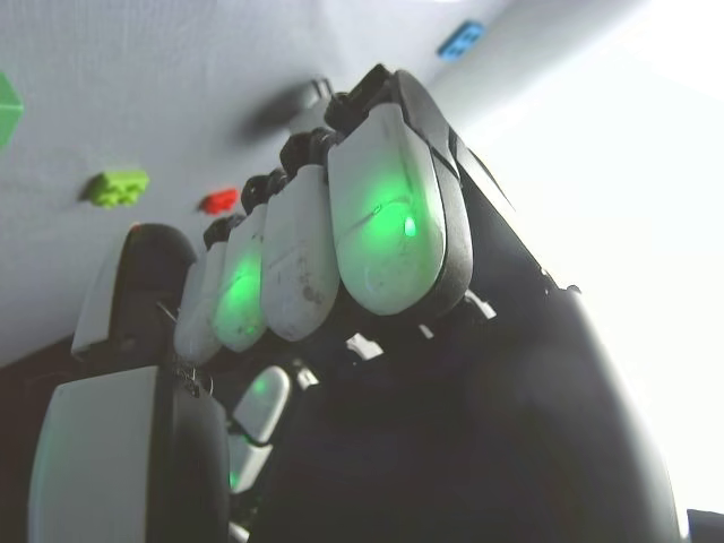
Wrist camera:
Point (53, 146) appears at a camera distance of 205mm.
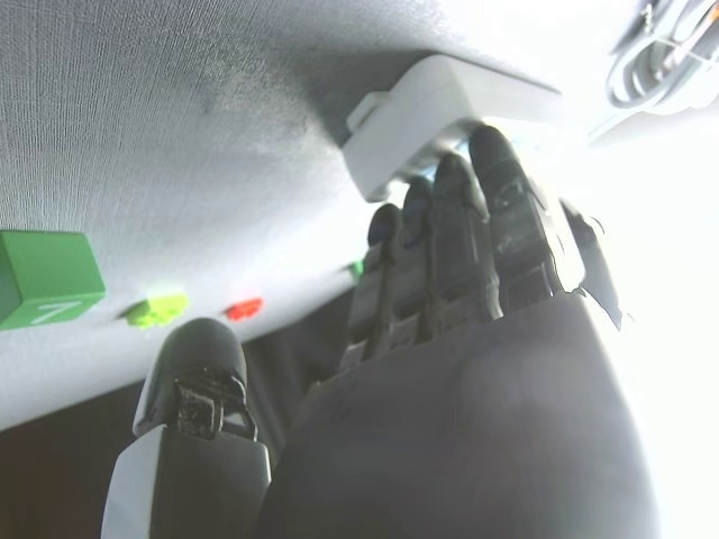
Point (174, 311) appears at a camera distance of 287mm.
